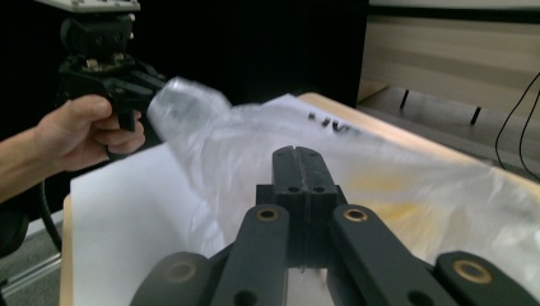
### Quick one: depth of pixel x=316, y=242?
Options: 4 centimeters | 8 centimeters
8 centimeters

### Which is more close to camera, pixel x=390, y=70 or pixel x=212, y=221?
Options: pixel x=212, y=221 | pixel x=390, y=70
pixel x=212, y=221

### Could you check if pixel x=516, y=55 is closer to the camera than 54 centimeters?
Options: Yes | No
No

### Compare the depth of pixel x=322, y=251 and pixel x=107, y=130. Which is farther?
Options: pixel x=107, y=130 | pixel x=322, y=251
pixel x=107, y=130

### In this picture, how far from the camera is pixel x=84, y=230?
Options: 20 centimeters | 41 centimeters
41 centimeters

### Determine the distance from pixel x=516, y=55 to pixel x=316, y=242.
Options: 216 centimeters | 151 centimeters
151 centimeters

